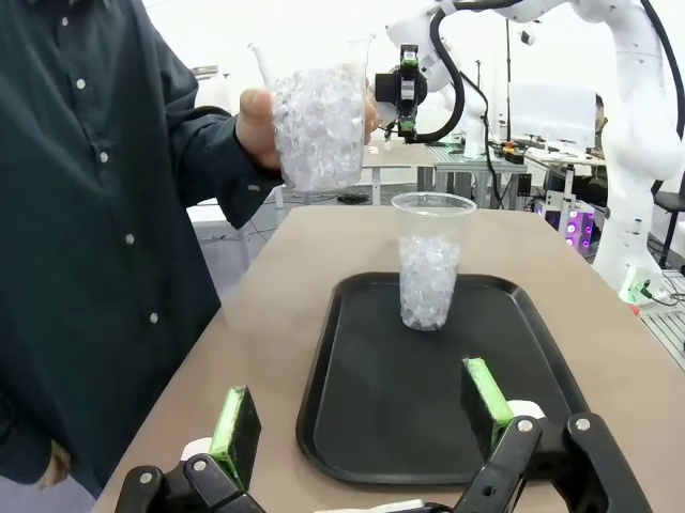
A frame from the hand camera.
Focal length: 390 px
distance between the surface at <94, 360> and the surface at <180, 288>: 152 mm.
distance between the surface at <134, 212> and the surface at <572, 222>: 2706 mm.
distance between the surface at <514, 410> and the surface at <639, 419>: 320 mm.
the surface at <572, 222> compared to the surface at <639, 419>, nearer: The surface at <639, 419>.
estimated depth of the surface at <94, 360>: 311 mm.
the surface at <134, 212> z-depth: 366 mm.
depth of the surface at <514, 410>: 104 mm.
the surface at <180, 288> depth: 443 mm.
